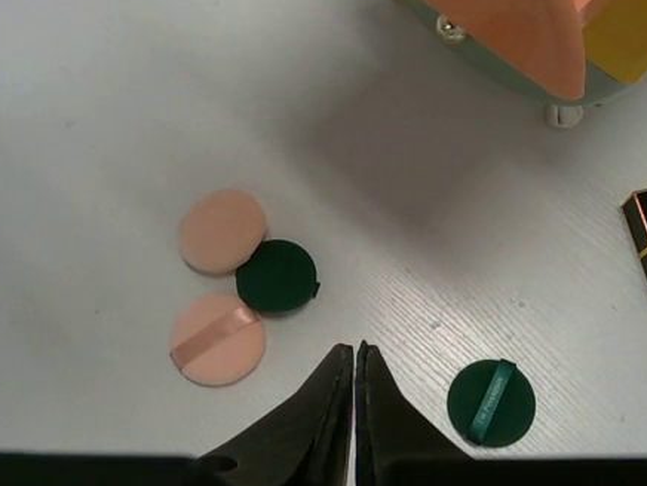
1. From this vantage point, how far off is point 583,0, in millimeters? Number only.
201
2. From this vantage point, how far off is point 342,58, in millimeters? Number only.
436
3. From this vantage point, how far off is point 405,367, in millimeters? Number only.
352
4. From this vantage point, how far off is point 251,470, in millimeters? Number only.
72
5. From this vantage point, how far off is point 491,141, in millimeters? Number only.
398
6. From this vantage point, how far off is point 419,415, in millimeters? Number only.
94
